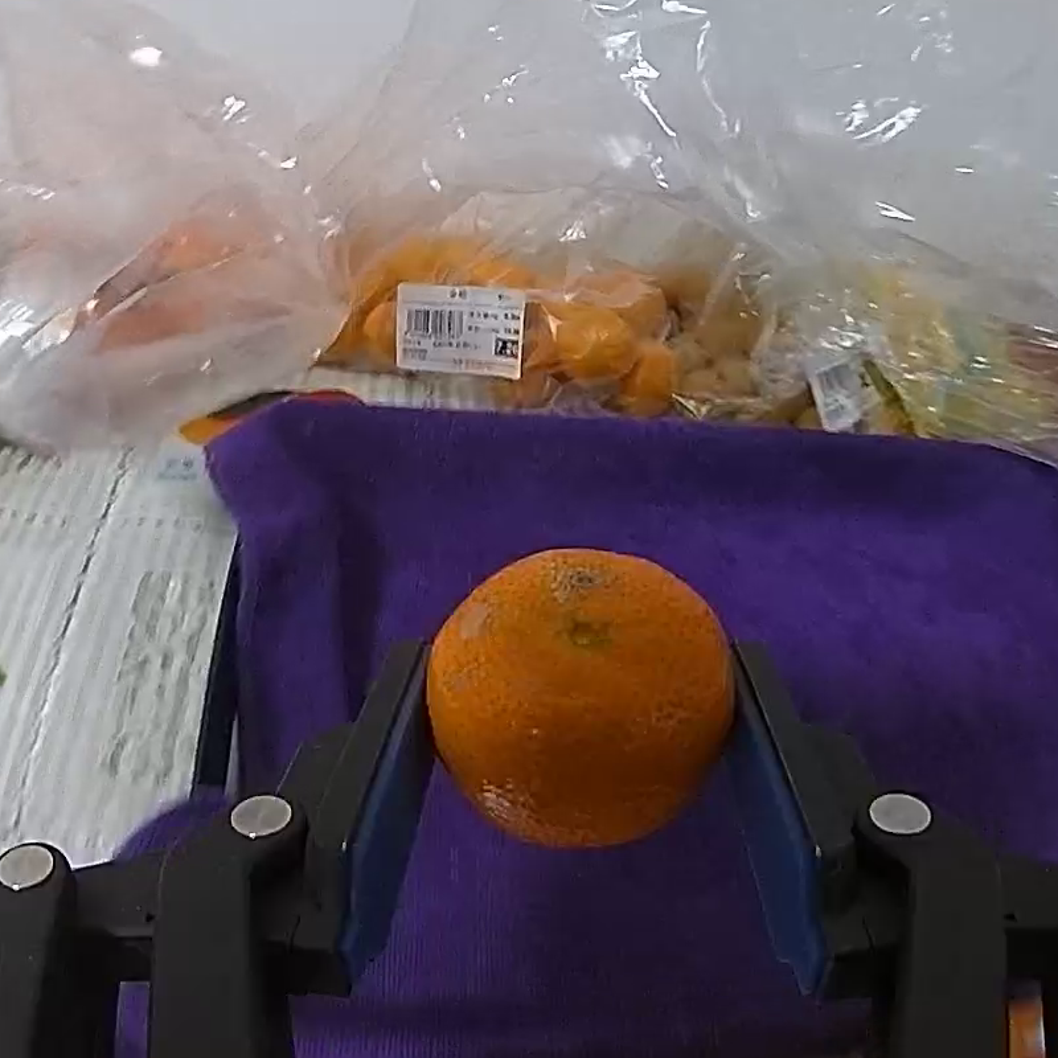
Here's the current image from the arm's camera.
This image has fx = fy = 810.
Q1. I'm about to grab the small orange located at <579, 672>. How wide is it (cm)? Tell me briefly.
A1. 3.9cm wide.

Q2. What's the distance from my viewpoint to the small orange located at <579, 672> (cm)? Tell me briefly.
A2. 9.6cm.

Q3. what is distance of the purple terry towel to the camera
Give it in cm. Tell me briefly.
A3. The camera is 28.9cm from the purple terry towel.

